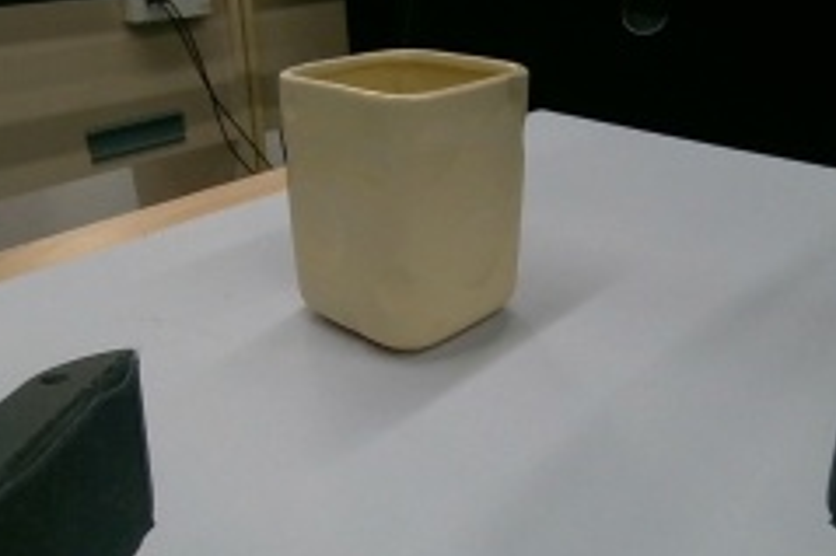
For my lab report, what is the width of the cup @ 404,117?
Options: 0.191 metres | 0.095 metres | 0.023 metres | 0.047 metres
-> 0.095 metres
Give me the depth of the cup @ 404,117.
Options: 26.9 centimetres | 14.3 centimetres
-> 26.9 centimetres
